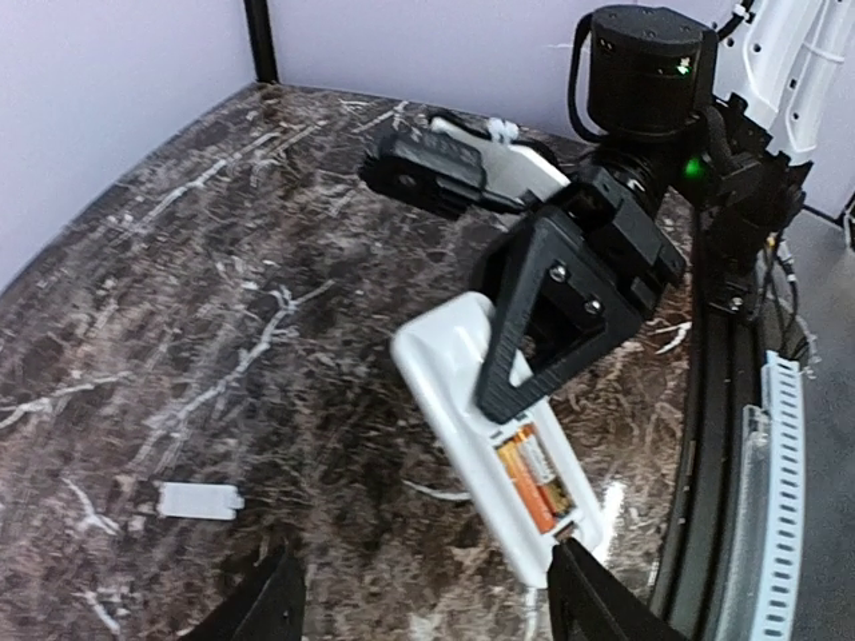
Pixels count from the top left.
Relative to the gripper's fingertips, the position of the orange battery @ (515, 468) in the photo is higher.
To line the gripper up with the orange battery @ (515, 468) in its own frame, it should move 4cm to the right and 4cm down.
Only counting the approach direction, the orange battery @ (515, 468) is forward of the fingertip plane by 7cm.
